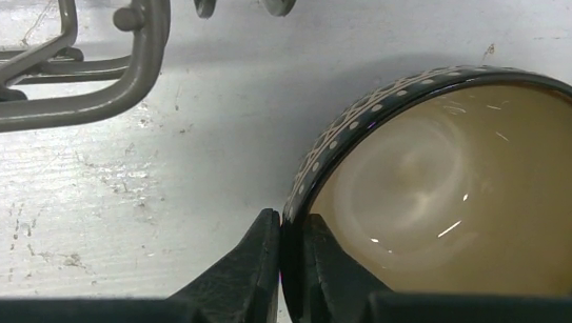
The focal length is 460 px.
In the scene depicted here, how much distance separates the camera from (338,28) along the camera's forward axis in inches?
6.53

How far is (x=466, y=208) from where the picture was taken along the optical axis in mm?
179

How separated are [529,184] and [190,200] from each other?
12.7 centimetres

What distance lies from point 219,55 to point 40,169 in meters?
0.075

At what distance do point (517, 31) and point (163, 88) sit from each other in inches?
5.51

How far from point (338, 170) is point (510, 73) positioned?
0.241ft

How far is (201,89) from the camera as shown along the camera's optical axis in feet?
0.537

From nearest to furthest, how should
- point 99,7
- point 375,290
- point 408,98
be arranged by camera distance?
point 375,290 → point 408,98 → point 99,7

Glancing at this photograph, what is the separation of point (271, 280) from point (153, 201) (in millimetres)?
91

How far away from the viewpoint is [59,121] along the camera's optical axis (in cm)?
6.8

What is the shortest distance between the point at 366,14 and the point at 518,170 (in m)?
0.080

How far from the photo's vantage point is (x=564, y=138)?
0.483 ft

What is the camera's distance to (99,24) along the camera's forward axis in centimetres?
14.9

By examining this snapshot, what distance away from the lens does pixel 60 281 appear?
0.587 feet

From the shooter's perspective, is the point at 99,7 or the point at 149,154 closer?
the point at 99,7

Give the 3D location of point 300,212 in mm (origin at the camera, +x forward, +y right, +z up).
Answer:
(124, 4, -14)

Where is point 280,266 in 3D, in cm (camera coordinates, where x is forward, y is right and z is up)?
(12.5, -0.1, -2.9)

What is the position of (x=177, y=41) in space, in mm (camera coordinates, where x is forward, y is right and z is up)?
(156, -37, 41)

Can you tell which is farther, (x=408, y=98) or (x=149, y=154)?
(x=149, y=154)

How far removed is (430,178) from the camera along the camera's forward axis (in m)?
0.183

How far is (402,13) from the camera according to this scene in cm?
16.9

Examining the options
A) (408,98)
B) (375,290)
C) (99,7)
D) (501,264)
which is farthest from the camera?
(501,264)

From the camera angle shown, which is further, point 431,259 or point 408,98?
point 431,259
